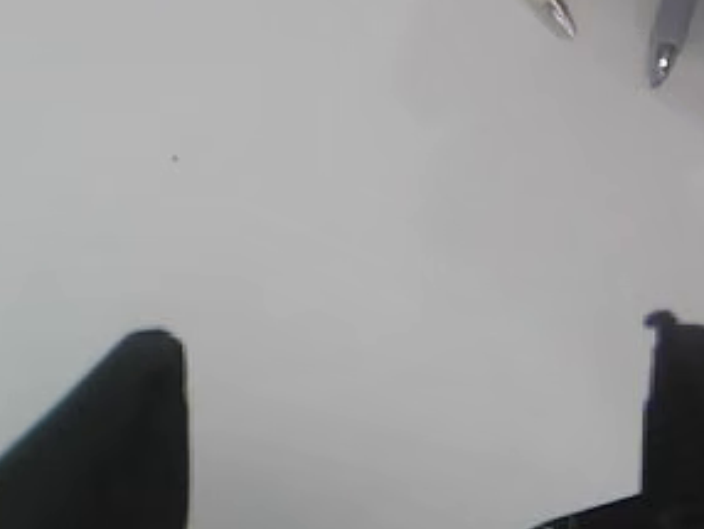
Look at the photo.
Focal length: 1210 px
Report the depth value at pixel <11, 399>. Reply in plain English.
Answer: Relative to the camera, pixel <11, 399> sits at a depth of 401 mm.
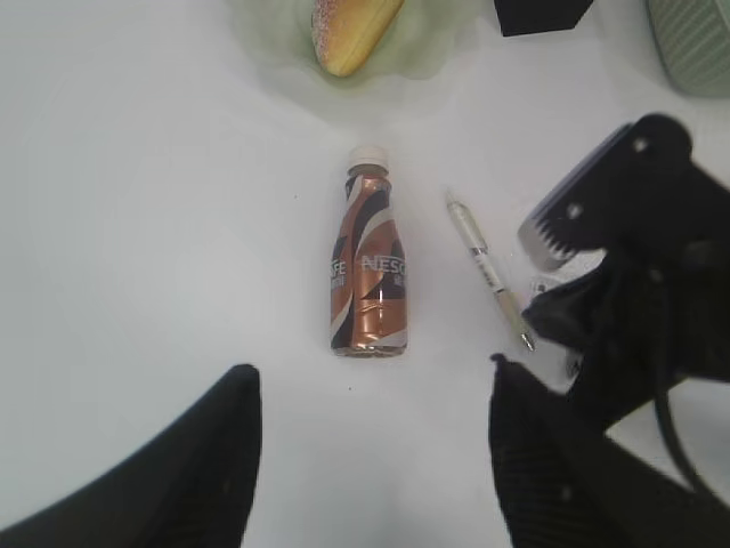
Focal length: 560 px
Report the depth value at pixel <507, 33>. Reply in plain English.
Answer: Relative to the camera, pixel <507, 33> sits at a depth of 520 mm.
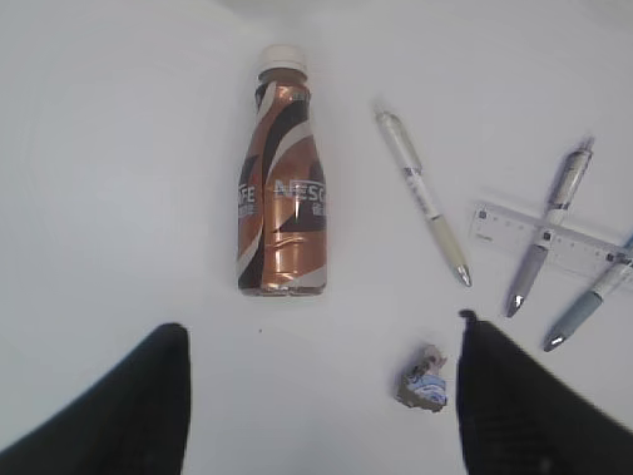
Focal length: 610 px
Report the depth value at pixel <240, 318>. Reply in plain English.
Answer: Relative to the camera, pixel <240, 318> sits at a depth of 422 mm.
